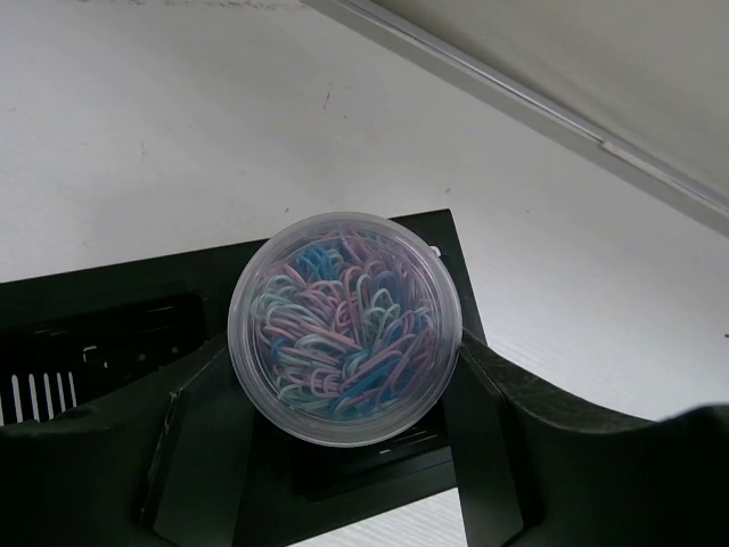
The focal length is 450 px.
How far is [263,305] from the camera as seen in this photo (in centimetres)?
12.2

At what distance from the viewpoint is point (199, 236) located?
288 millimetres

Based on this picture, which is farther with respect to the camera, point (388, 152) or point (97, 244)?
point (388, 152)

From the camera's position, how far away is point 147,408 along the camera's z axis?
0.076 m

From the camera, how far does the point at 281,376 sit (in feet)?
0.394

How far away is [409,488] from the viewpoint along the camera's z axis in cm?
16.2

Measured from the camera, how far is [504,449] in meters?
0.077

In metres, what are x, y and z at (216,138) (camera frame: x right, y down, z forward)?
(-0.103, -0.097, 0.303)

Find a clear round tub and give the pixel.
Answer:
(345, 342)

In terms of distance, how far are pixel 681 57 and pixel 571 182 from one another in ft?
0.355

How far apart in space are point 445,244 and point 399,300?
64 millimetres

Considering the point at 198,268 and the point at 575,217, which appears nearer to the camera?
the point at 198,268

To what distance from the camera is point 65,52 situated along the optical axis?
29.1 cm

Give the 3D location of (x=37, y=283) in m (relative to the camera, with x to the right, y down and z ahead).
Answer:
(-0.110, 0.001, 0.146)

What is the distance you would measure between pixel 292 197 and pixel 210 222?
0.057 meters

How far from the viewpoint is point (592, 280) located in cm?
35.1

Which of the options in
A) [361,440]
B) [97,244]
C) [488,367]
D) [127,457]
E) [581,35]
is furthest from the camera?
[581,35]

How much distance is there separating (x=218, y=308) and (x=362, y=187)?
18.8cm
